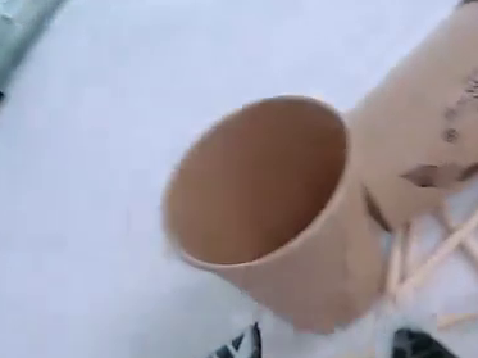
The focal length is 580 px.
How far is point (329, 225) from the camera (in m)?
0.159
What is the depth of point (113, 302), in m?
0.273
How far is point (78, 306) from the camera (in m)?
0.278
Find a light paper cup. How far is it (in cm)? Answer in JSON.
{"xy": [269, 212], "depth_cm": 22.2}
